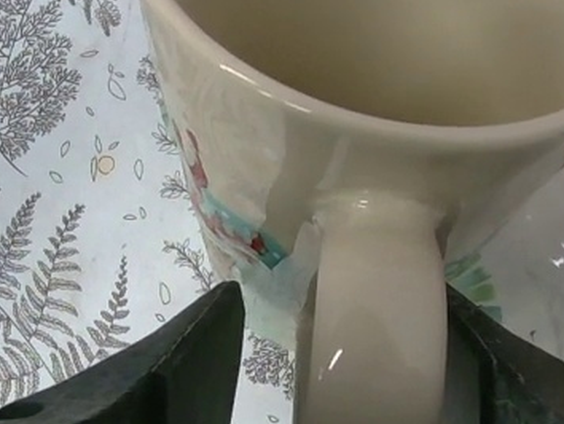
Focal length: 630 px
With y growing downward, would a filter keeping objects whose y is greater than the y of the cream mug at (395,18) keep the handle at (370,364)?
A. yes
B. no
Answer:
A
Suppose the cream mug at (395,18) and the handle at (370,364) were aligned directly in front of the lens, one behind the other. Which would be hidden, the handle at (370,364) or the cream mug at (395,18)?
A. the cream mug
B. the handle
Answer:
A
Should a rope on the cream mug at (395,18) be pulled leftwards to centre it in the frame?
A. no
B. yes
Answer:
B
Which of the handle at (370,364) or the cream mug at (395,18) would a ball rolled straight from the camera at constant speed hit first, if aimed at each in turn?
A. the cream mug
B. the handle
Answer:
B
